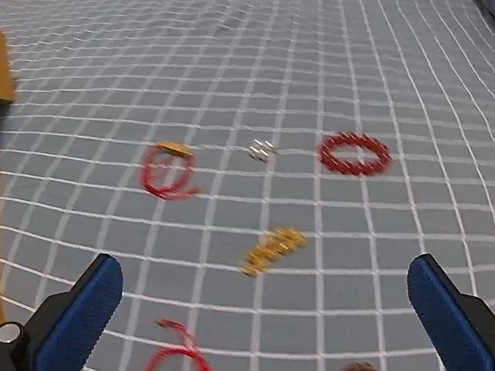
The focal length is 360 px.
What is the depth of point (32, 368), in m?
0.06
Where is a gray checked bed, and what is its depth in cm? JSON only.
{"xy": [260, 28], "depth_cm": 64.4}
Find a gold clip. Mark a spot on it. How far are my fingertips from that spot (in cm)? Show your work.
Where the fingertips would meet: at (271, 258), depth ≈ 12.9 cm
Gold clip: at (274, 244), depth ≈ 30.4 cm
Ahead = object depth − fingertip depth = 30.4 − 12.9 = 17.5 cm
Right of the fingertips ≈ 0.4 cm
Down from the fingertips ≈ 3.7 cm
Straight-line distance = √(ahead² + right² + down²) = √(17.5² + 0.4² + 3.7²) = 17.9 cm
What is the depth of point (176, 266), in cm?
29.0
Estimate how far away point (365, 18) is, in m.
0.70
